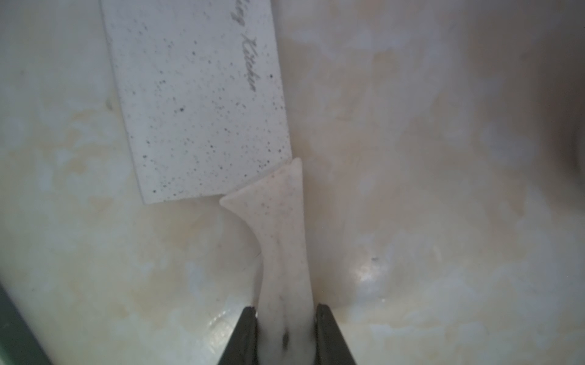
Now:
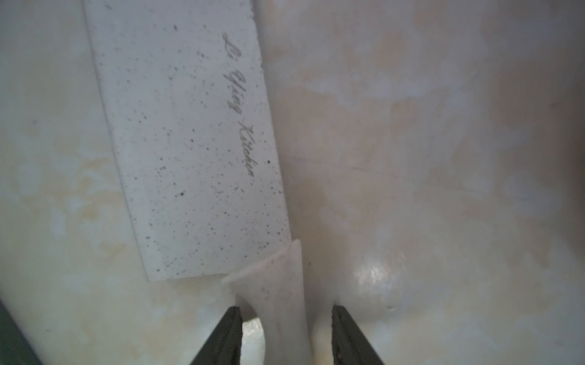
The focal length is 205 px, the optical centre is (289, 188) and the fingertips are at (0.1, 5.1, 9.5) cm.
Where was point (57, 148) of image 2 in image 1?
[45, 99]
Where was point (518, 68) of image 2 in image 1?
[490, 19]
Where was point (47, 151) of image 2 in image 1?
[35, 103]
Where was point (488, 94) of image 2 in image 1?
[463, 45]
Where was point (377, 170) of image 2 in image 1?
[360, 120]
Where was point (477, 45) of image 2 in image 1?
out of view
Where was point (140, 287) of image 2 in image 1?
[128, 243]
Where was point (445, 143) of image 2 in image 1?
[423, 93]
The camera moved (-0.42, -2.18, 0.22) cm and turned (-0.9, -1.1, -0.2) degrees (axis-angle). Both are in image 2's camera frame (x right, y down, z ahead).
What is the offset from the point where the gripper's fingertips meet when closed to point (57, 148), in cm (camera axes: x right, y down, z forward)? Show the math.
Same point in image 1: (45, 99)
Lens distortion: small
Corrected for the turn = (45, 99) rotated by (0.9, 1.1, 0.2) degrees = (53, 96)
Shift in y = 96 − 148 = -52 px
Pixels from centre = 96 − 188 = -92 px
Depth = (focal length × move down − pixels from centre × move ahead) / shift = (205 × (-2.18) − (-92) × 0.22) / (-52) = (-446.9 − (-20.24)) / (-52) = -426.66 / (-52) = 8.2 cm
Right of the camera = (x − centre x) × depth / focal length = (57 − 289) × 8.2 / 205 = -9.3 cm
Down from the camera = (y − centre y) × depth / focal length = (148 − 188) × 8.2 / 205 = -1.6 cm
From the fingertips = (right, down, depth) − fingertips = (-9.3, -1.6, 8.2) − (0.1, 5.1, 9.5) = (-9.4, -6.7, -1.3) cm
Would the fingertips close on that exact spot? no
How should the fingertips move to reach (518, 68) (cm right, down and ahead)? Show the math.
Same point in image 1: (490, 19)
Lens distortion: small, but non-square pixels can throw off triangulation
Estimated depth ≈ 7.8 cm
Right of the camera ≈ 8.7 cm
Down from the camera ≈ -4.3 cm
From the fingertips = (right, down, depth) − fingertips = (8.7, -4.3, 7.8) − (0.1, 5.1, 9.5) = (8.6, -9.4, -1.7) cm
Would the fingertips close on that exact spot? no
